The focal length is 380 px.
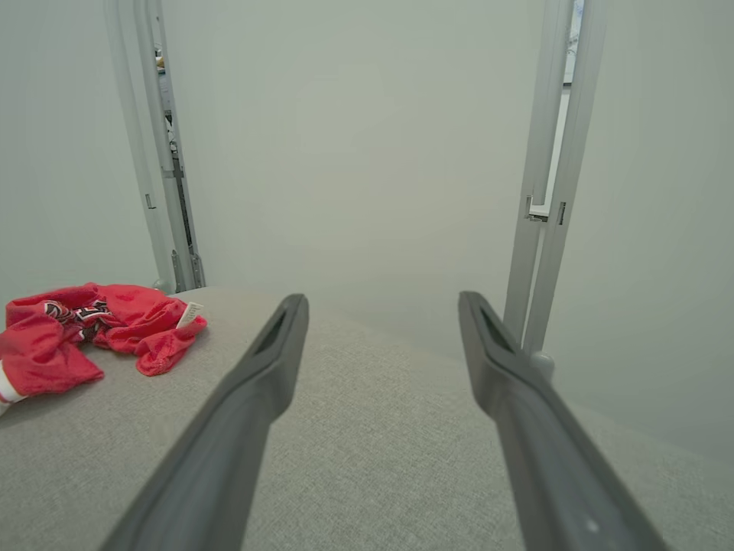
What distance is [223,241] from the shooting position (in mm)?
1158

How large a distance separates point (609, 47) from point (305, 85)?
56.6cm

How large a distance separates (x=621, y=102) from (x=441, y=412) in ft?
1.566

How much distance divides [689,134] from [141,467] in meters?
0.684

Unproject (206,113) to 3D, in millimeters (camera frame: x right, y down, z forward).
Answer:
(-447, -447, 1037)

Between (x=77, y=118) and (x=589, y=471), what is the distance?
1030mm

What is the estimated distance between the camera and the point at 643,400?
58.4 cm

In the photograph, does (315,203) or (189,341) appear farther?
(315,203)

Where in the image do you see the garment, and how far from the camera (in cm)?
(49, 343), 34.7 cm

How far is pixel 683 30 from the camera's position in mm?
438

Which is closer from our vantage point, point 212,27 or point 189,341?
point 189,341

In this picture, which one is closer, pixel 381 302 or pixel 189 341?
pixel 189 341

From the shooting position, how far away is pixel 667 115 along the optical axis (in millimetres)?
471

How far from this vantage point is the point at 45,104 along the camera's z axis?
0.731 meters

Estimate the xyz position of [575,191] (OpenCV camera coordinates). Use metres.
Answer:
(0.311, -0.125, 0.560)

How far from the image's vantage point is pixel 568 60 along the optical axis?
52.0cm

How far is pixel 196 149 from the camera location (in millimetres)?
1113

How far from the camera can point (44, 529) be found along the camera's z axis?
23.1 cm
